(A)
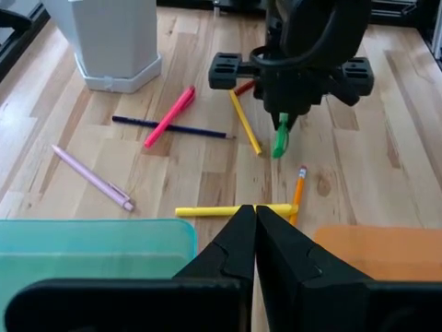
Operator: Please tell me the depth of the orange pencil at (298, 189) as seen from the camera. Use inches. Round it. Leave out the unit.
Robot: 14
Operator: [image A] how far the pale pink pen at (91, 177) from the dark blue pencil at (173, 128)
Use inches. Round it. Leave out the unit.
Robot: 5
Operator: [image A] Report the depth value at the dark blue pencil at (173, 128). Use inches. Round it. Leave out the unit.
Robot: 16
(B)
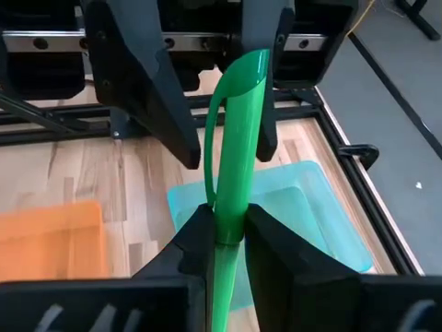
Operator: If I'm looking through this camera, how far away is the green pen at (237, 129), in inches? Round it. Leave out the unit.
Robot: 4
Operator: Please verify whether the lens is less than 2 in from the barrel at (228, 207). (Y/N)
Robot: N
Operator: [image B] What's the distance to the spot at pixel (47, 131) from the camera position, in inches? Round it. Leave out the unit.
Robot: 21
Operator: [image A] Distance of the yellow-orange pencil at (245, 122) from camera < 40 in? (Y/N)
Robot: Y
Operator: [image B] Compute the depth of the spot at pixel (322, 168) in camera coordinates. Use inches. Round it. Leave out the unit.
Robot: 23
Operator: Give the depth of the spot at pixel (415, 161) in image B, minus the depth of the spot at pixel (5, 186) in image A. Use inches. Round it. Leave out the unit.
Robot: 57
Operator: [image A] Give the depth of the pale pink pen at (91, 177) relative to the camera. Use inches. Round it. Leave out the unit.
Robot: 14
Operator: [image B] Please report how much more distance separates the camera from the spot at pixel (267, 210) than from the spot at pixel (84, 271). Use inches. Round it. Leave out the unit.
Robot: 4
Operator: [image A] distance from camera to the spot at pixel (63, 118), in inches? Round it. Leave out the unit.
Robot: 17
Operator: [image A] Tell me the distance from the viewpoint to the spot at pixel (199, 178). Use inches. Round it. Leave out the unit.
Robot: 15
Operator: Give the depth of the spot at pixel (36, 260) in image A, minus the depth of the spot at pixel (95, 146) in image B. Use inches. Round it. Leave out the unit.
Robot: -10
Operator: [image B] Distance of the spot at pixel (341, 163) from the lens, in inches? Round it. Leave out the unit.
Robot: 23
